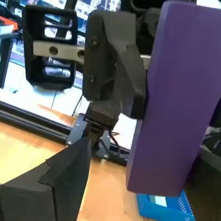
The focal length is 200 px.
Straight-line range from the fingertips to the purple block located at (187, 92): 5 cm.
